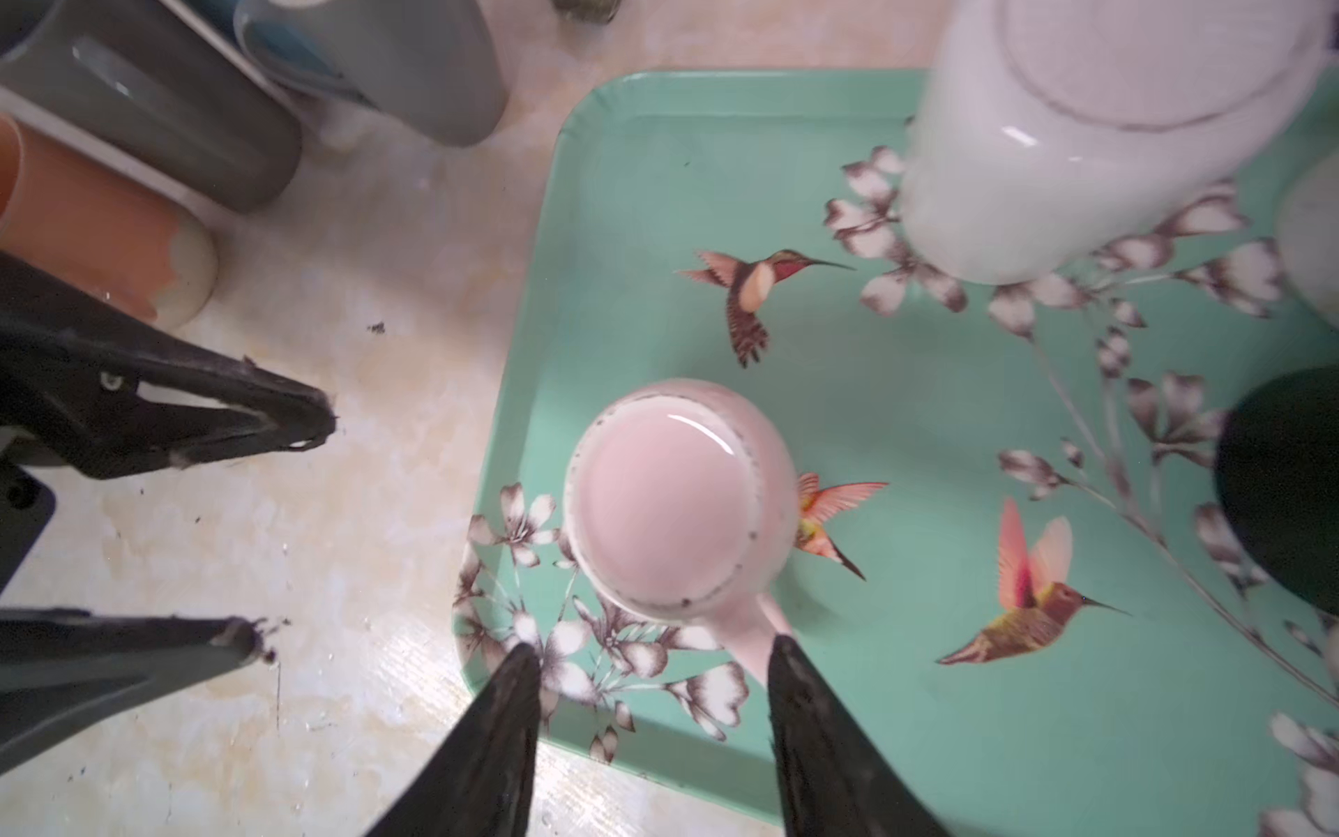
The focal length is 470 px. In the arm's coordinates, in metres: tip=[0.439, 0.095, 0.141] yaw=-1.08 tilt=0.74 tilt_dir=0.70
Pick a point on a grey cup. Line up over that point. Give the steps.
Grey cup: at (109, 62)
Where the gripper would land: (662, 639)
Gap right in the picture: about -0.256 m
Gap up in the picture: about 0.221 m
Picture right, in the arm's axes = (cos(yaw), sin(yaw)) = (cos(-1.08), sin(-1.08)) = (0.471, -0.882)
Picture up, in the arm's axes = (-sin(yaw), cos(yaw)) = (0.882, 0.471)
Move = gap right * picture right + gap up * picture up = -0.256 * (0.471, -0.882) + 0.221 * (0.882, 0.471) = (0.074, 0.330) m
Goal = tip + move = (0.439, 0.095) + (0.074, 0.330) = (0.513, 0.425) m
Distance to move = sqrt(0.074^2 + 0.330^2) = 0.338 m
Lined up already (within 0.02 m)? 0.338 >= 0.02, so no
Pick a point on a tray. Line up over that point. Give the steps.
Tray: at (1109, 734)
Where the gripper would land: (662, 639)
Gap right in the picture: about 0.150 m
Gap up in the picture: about -0.045 m
Picture right, in the arm's axes = (cos(yaw), sin(yaw)) = (cos(-1.08), sin(-1.08)) = (0.471, -0.882)
Picture up, in the arm's axes = (-sin(yaw), cos(yaw)) = (0.882, 0.471)
Move = gap right * picture right + gap up * picture up = 0.150 * (0.471, -0.882) + (-0.045) * (0.882, 0.471) = (0.031, -0.153) m
Goal = tip + move = (0.439, 0.095) + (0.031, -0.153) = (0.470, -0.058) m
Distance to move = sqrt(0.031^2 + (-0.153)^2) = 0.156 m
Lined up already (within 0.02 m)? 0.156 >= 0.02, so no
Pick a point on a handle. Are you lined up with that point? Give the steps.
Handle: at (295, 74)
Where the gripper would land: (662, 639)
Gap right in the picture: about -0.198 m
Gap up in the picture: about 0.241 m
Picture right, in the arm's axes = (cos(yaw), sin(yaw)) = (cos(-1.08), sin(-1.08)) = (0.471, -0.882)
Picture up, in the arm's axes = (-sin(yaw), cos(yaw)) = (0.882, 0.471)
Move = gap right * picture right + gap up * picture up = -0.198 * (0.471, -0.882) + 0.241 * (0.882, 0.471) = (0.119, 0.288) m
Goal = tip + move = (0.439, 0.095) + (0.119, 0.288) = (0.558, 0.383) m
Distance to move = sqrt(0.119^2 + 0.288^2) = 0.312 m
Lined up (within 0.02 m)? 0.312 >= 0.02, so no
